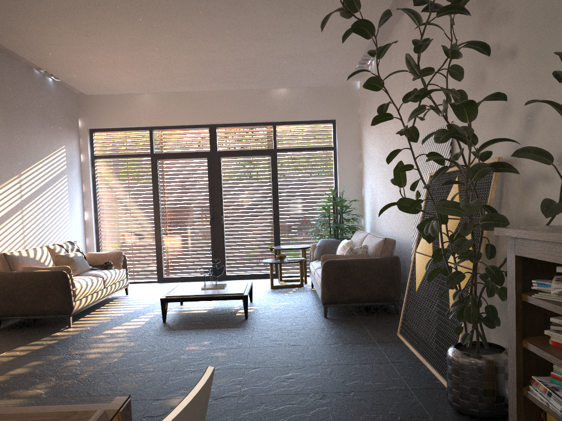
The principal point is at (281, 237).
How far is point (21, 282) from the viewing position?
5.64 metres

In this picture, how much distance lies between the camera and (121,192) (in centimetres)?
912

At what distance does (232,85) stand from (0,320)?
5000mm

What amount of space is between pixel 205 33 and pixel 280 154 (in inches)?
139

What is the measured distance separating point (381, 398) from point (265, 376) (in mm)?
950

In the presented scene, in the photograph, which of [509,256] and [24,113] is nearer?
[509,256]

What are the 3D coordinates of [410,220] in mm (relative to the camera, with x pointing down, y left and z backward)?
(-198, -1540, -5791)

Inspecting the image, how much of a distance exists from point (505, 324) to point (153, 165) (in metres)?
7.12

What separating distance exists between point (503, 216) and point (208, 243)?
712 cm

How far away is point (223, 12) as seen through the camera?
5180 mm

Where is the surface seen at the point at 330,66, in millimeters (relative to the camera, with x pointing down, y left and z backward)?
(-2579, -742, -7337)

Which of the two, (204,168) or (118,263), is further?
(204,168)

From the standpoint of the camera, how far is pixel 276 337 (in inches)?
195

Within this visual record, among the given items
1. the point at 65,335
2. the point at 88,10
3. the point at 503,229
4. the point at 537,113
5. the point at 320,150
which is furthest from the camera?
the point at 320,150

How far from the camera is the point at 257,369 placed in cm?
398

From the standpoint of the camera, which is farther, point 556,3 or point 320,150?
point 320,150

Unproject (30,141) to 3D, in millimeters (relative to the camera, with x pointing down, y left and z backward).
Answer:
(-1393, 3650, -7080)

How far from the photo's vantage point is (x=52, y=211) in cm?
768

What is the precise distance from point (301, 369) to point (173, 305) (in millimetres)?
3353

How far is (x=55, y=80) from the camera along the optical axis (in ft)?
25.8

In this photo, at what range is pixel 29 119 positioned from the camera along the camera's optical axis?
7.07 metres

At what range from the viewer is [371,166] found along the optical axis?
26.4ft

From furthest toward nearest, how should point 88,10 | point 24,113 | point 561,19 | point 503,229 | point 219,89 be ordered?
point 219,89, point 24,113, point 88,10, point 561,19, point 503,229
